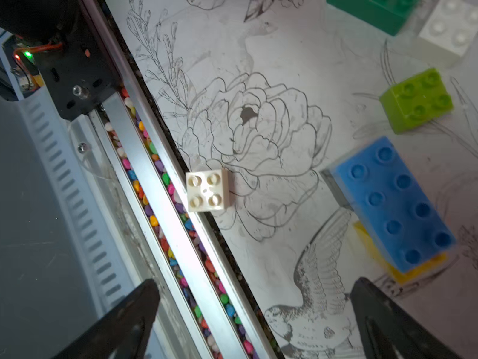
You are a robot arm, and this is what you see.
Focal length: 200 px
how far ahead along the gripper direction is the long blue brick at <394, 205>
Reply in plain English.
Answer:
The remaining forward travel before the fingers are even with the long blue brick at <394, 205> is 2.6cm.
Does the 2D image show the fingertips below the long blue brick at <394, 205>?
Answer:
Yes.
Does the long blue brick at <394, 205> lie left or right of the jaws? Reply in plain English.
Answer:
To grasp the long blue brick at <394, 205>, the jaws have to slide right.
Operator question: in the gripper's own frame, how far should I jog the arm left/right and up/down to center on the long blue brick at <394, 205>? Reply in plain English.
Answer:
The in-plane displacement from the gripper axis to the long blue brick at <394, 205> amounts to 7.3cm to the right and 2.7cm up.
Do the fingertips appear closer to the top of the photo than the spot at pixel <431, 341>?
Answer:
Yes.
